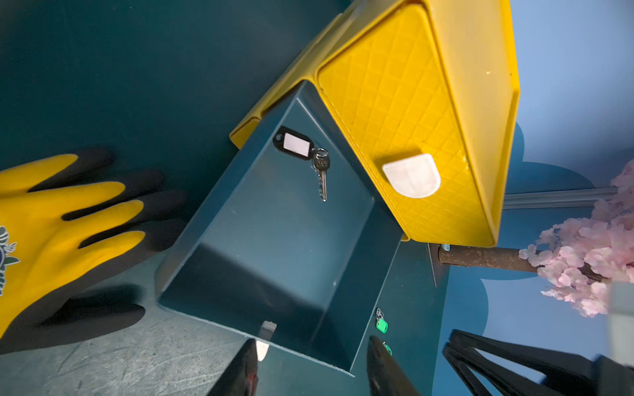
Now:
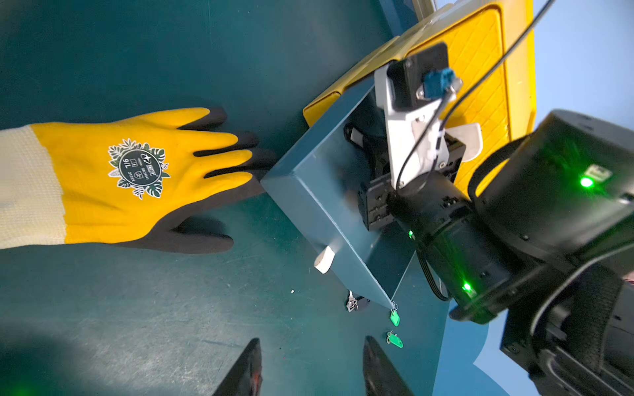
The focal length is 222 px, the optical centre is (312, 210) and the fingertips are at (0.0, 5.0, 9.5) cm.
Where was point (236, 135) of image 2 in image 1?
[123, 180]
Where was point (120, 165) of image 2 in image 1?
out of view
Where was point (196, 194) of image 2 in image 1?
[62, 276]
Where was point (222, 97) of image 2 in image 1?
[106, 128]
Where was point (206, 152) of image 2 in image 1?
[78, 212]
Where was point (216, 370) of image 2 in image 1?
out of view
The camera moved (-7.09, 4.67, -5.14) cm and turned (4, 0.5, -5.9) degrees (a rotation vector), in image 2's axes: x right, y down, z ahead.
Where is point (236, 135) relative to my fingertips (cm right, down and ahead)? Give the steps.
In image 1: (123, 180)
Lens distortion: small
Without the rotation = (123, 180) rotated by (-4, -0.5, 5.9) degrees = (125, 176)
Parallax in x = 125 - 236 = -111 px
Pixels from centre = 125 - 312 = -187 px
Depth = (focal length · move right - pixels from centre · move ahead) / parallax = (222 · (-7.09) - (-187) · (-5.14)) / (-111) = (-1573.98 - 961.18) / (-111) = -2535.16 / (-111) = 22.8 cm
Right of the camera ≈ -7.8 cm
Down from the camera ≈ -7.3 cm
From the fingertips = (right, down, depth) - fingertips = (-7.8, -7.3, 22.8) - (0.0, 5.0, 9.5) = (-7.8, -12.3, 13.3) cm
Between the fingers? no
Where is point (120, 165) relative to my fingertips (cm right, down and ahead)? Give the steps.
In image 1: out of view, so can't triangulate
Depth ≈ 16.7 cm
Right of the camera ≈ -14.5 cm
Down from the camera ≈ -3.2 cm
From the fingertips = (right, down, depth) - fingertips = (-14.5, -3.2, 16.7) - (0.0, 5.0, 9.5) = (-14.5, -8.2, 7.2) cm
Between the fingers? no
